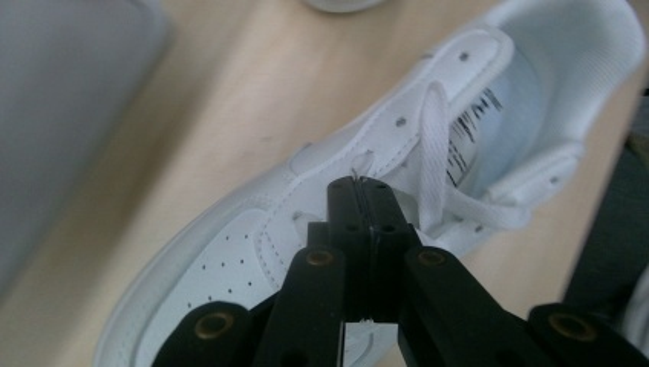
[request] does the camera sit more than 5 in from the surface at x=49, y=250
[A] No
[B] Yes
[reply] [B] Yes
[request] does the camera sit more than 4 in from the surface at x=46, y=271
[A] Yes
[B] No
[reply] [A] Yes
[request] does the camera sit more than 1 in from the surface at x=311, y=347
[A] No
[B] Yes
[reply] [B] Yes
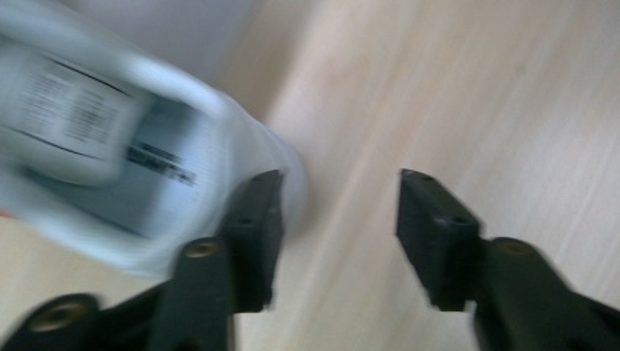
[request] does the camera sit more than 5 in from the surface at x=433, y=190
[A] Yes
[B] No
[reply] [B] No
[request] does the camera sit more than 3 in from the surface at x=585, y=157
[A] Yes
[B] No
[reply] [A] Yes
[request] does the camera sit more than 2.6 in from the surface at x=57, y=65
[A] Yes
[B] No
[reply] [A] Yes
